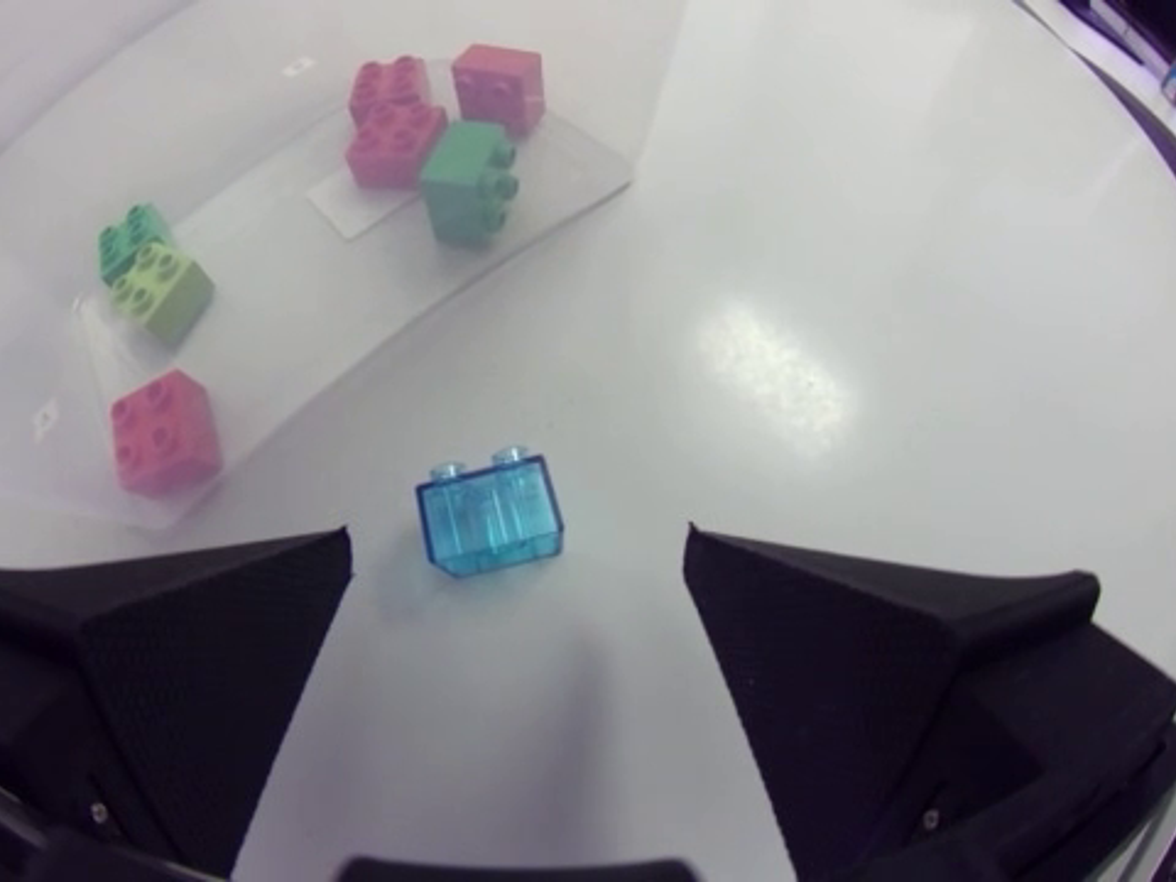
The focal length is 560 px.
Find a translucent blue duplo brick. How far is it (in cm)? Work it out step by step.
Position in the image: (496, 515)
Opposite edges: (422, 528), (553, 498)
Size in the image = √((553 - 422)² + (528 - 498)²) = 134 px
Physical size ≈ 3.1 cm
Depth = focal length × physical size / size in the image = 560 × 3.1 / 134 = 13.0 cm
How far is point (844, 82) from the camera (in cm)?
23.3
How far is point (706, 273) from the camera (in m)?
0.183
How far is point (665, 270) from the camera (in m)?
0.185
